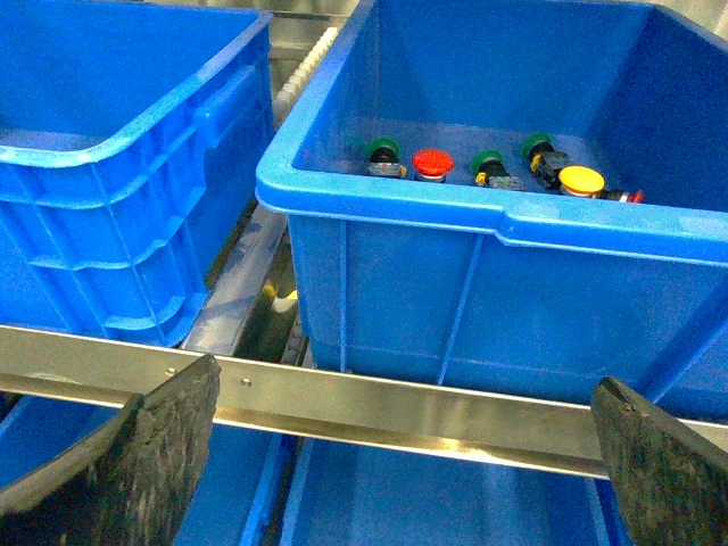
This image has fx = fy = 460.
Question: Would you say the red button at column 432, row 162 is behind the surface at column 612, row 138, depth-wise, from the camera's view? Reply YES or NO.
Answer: NO

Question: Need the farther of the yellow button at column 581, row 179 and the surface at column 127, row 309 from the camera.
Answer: The yellow button at column 581, row 179

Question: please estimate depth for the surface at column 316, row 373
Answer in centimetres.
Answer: 28.4 cm

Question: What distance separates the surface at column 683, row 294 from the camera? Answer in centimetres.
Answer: 21.9 cm

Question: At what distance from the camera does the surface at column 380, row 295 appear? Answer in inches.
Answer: 10.0 in

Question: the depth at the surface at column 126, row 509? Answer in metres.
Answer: 0.069 m

